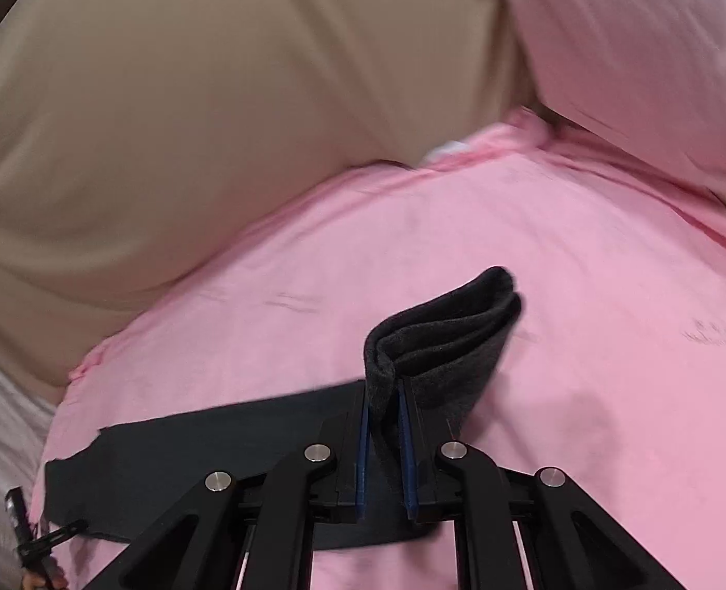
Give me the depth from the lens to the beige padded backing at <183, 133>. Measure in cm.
From the lens, the beige padded backing at <183, 133> is about 37.4cm away.
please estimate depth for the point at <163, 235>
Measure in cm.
The distance between the lens and the point at <163, 235> is 48.5cm.
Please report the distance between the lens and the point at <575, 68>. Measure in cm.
The point at <575, 68> lies at roughly 22.7cm from the camera.
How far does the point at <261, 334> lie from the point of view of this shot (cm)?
Relative to the camera, the point at <261, 334> sits at a depth of 35.1cm.
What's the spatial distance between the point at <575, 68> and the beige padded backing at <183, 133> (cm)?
The distance of the point at <575, 68> from the beige padded backing at <183, 133> is about 51.4cm.
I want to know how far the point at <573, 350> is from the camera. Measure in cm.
By my estimate, the point at <573, 350> is 17.9cm from the camera.
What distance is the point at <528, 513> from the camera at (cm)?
From where the picture was taken, the point at <528, 513> is about 5.7cm away.
